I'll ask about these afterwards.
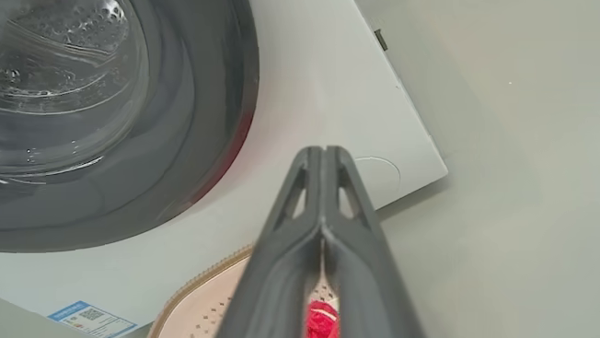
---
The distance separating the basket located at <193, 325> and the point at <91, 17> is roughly 14.5 inches.
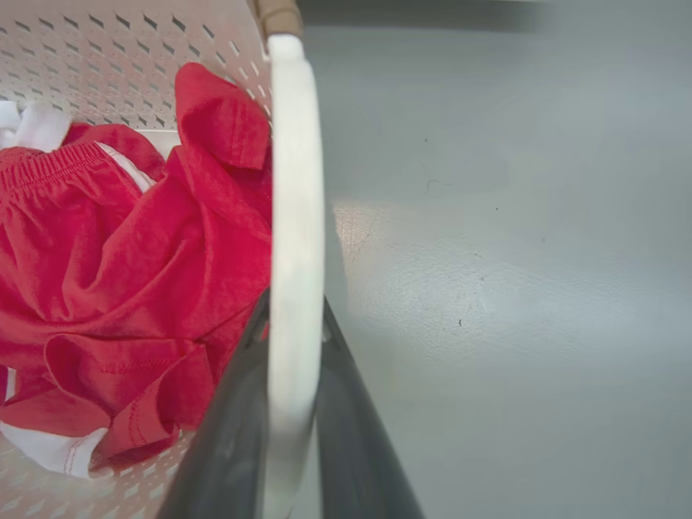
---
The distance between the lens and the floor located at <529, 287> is 9.2 inches.
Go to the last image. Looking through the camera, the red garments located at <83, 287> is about 6.2 inches away.
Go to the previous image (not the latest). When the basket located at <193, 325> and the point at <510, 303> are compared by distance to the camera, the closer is the point at <510, 303>.
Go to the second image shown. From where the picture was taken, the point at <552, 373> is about 8.7 inches away.
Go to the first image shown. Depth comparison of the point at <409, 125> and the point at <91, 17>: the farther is the point at <409, 125>.
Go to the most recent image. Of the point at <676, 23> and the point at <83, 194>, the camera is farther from the point at <676, 23>.
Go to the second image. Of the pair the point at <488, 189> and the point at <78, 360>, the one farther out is the point at <488, 189>.
